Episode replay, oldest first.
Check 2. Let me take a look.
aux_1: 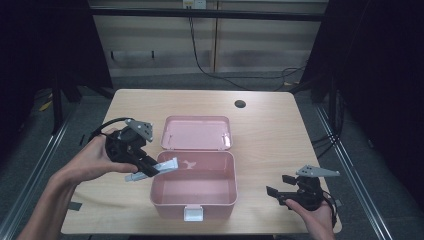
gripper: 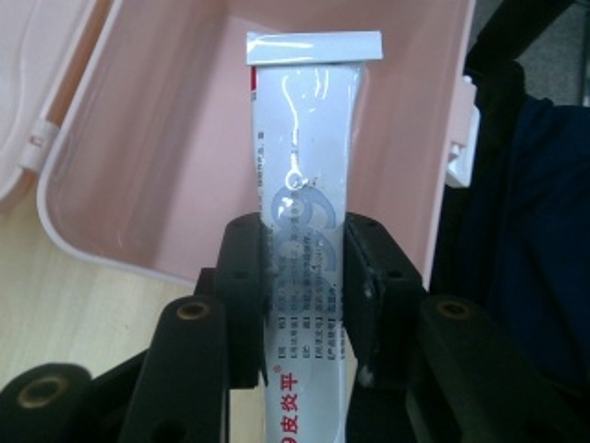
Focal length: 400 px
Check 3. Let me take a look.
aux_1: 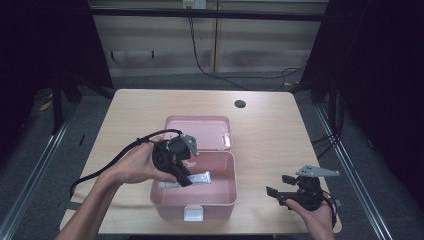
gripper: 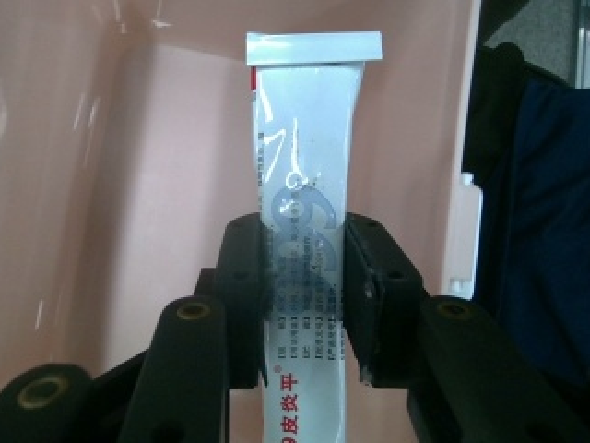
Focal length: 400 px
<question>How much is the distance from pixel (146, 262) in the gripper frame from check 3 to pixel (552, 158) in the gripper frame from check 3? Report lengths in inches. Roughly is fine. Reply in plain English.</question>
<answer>The actual distance between pixel (146, 262) in the gripper frame from check 3 and pixel (552, 158) in the gripper frame from check 3 is close to 13 inches.</answer>
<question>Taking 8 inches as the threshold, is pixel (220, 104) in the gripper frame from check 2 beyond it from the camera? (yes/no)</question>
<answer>yes</answer>
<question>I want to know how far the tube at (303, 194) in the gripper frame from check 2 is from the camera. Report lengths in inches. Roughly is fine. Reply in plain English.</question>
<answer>The distance between the lens and the tube at (303, 194) in the gripper frame from check 2 is 4 inches.</answer>
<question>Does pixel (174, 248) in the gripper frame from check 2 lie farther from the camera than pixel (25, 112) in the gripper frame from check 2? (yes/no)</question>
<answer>yes</answer>
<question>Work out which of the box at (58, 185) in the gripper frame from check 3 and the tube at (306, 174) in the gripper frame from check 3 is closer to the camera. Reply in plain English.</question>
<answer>Between the box at (58, 185) in the gripper frame from check 3 and the tube at (306, 174) in the gripper frame from check 3, the one closer to the camera is the tube.</answer>
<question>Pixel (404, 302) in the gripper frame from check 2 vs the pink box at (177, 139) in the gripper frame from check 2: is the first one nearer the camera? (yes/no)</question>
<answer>yes</answer>
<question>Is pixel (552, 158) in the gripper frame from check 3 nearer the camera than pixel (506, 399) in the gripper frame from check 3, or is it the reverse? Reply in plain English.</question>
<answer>Comparing pixel (552, 158) in the gripper frame from check 3 with pixel (506, 399) in the gripper frame from check 3, the nearer to the camera is pixel (506, 399) in the gripper frame from check 3.</answer>
